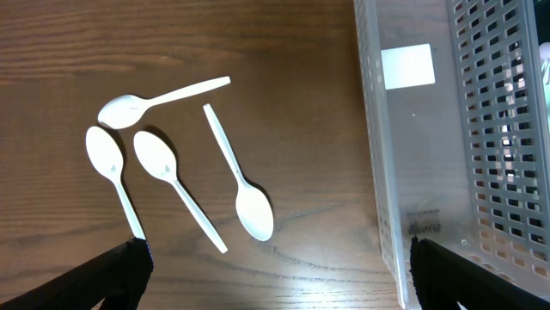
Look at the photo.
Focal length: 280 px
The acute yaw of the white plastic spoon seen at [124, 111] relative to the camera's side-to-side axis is 17 degrees.
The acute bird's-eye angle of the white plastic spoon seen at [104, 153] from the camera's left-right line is 65 degrees.
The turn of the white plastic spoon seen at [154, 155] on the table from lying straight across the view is 47 degrees.
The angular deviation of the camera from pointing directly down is 4 degrees.
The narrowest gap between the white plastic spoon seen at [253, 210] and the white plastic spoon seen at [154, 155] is 1.4in.
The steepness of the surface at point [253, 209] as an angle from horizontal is 7 degrees.
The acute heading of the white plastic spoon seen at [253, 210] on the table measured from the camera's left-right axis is 61 degrees.
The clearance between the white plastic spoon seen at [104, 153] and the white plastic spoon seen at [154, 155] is 0.8in.
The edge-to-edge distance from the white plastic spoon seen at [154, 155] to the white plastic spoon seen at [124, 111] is 0.6in.
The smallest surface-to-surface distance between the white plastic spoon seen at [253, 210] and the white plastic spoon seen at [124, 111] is 0.5in.
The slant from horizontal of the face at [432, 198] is 0 degrees.
